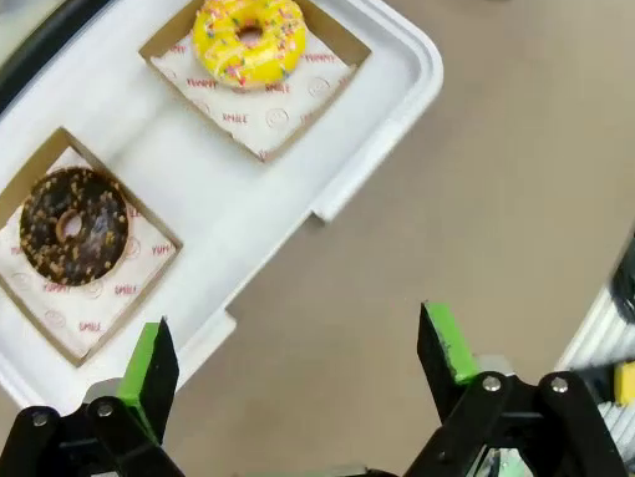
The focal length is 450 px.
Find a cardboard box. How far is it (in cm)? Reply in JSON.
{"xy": [51, 150], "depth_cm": 33.2}
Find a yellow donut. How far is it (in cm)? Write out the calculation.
Position in the image: (237, 9)
Edge pixels: (193, 36), (305, 36)
Size in pixels = 305 - 193 = 112 px
True size ≈ 9.0 cm
Distance from the camera = focal length * true size / size in pixels = 450 * 9.0 / 112 = 36.2 cm
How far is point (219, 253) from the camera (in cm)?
33.8
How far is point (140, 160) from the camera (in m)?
0.352
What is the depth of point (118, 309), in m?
0.321
